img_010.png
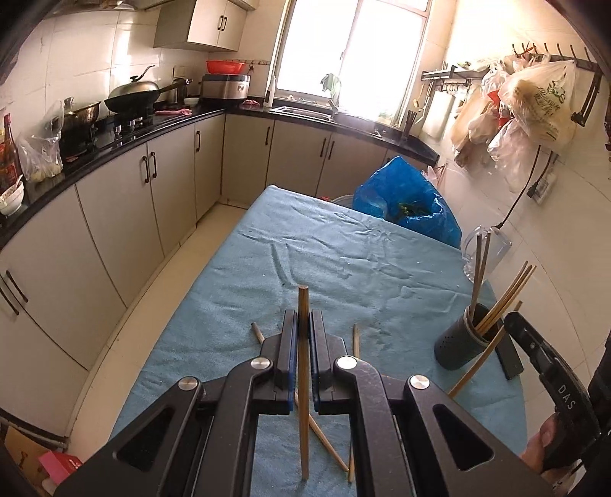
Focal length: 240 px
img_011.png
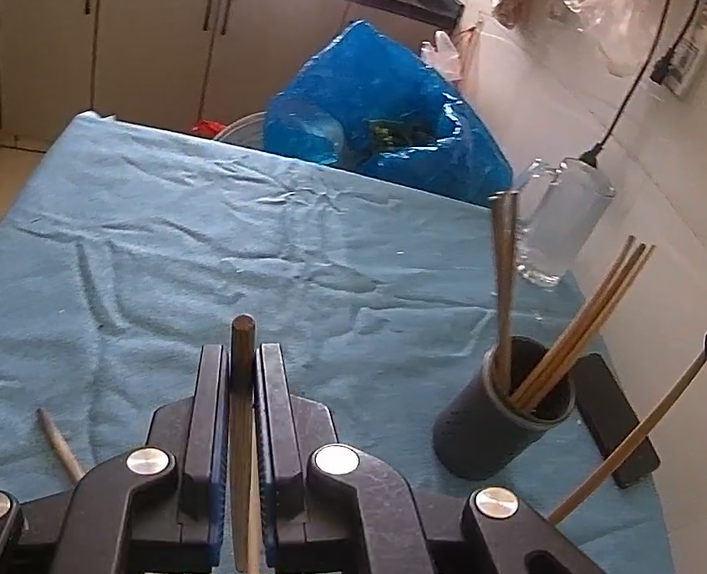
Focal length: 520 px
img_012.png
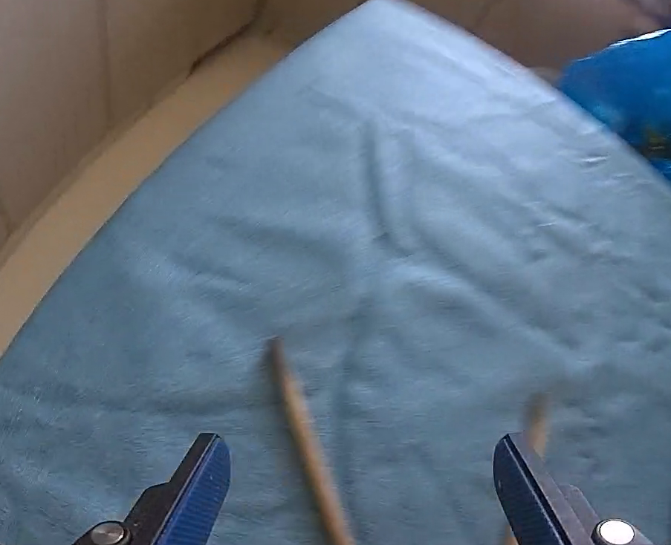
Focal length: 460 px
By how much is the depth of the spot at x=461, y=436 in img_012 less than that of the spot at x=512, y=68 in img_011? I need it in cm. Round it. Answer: 89 cm
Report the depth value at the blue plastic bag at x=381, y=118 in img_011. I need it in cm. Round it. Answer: 93 cm
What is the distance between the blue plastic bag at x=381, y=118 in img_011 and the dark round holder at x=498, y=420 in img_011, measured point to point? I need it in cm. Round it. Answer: 71 cm
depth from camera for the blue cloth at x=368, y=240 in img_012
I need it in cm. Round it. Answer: 27 cm
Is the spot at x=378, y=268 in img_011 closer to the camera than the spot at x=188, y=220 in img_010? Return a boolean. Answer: true
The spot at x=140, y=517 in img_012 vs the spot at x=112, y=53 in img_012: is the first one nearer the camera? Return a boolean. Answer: true
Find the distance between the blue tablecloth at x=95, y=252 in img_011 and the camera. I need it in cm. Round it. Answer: 43 cm
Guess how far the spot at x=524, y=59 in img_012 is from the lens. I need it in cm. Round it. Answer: 125 cm
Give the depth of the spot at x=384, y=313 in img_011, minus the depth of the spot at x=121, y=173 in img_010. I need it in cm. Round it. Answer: -15 cm
